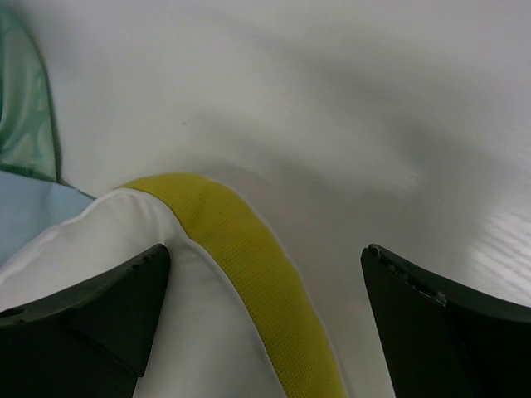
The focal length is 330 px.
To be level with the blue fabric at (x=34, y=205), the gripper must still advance 9.8cm.
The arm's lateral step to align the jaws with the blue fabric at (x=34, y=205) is 19.5cm to the left.
